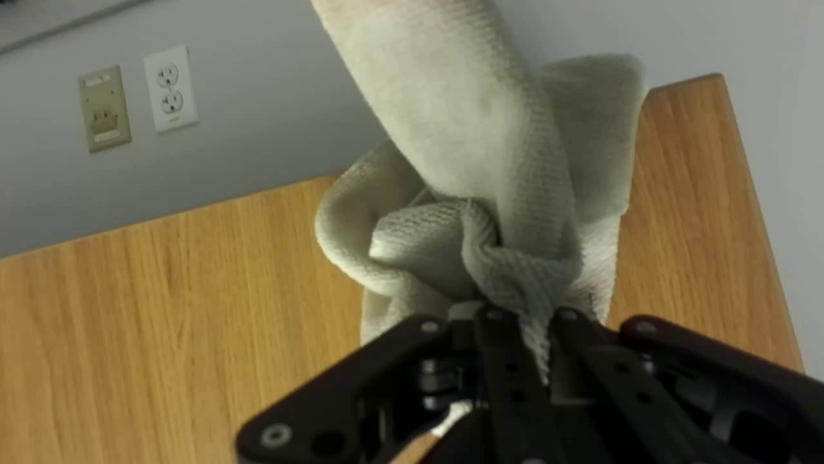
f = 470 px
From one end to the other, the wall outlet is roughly 4.6 inches.
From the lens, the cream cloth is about 5.8 inches away.
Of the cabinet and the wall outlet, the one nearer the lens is the cabinet.
